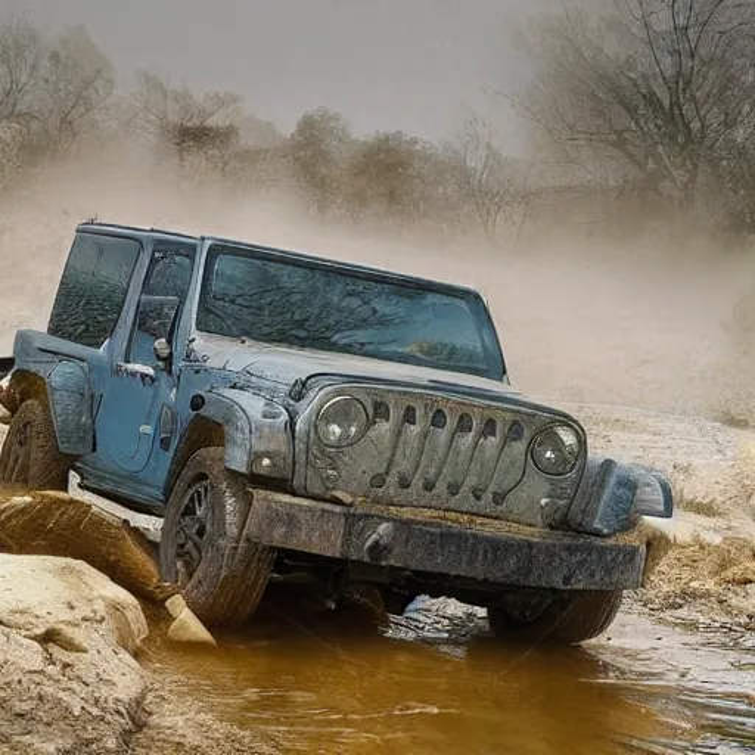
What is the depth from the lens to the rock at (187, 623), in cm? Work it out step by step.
Opposite edges: (173, 595), (213, 646)
Physical span across the line of sight: about 25.0 cm
Apparent span = sqrt((213 - 173)^2 + (646 - 595)^2) = 65 px
Focal length: about 1200 px
Distance = focal length * physical span / apparent span = 1200 * 25.0 / 65 = 461.5 cm
